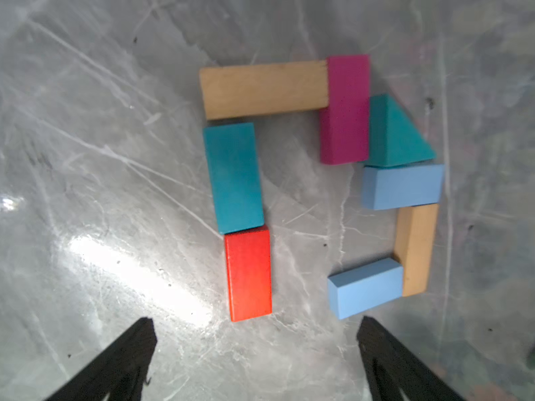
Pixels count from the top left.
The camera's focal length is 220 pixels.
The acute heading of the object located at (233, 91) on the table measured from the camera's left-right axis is 7°.
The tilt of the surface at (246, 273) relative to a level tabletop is 2°.
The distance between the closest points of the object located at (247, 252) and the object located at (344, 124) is 2 inches.
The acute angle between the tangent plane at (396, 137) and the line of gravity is 89°.
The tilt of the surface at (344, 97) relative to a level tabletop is 1°.
